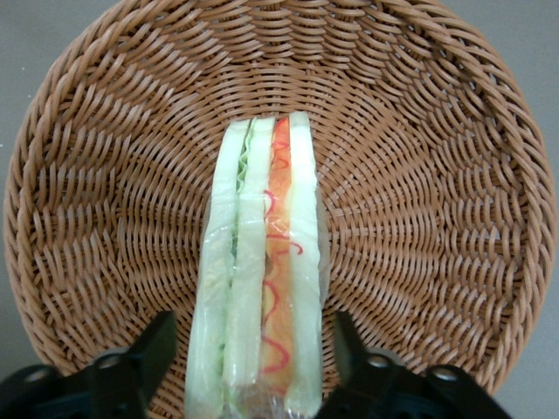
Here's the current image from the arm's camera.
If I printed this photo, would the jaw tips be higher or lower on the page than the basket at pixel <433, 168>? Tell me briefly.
In the photo, the jaw tips appear lower than the basket at pixel <433, 168>.
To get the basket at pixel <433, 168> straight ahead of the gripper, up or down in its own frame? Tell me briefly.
Go up.
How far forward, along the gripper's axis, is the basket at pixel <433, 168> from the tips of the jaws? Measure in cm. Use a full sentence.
The along-axis distance from the fingertips to the basket at pixel <433, 168> works out to 6.4 cm.
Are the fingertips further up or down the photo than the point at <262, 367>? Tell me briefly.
The fingertips are further up in the photo.
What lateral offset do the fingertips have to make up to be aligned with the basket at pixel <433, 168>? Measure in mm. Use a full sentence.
Laterally, the basket at pixel <433, 168> lies away from the gripper tips by 109 mm to the right.
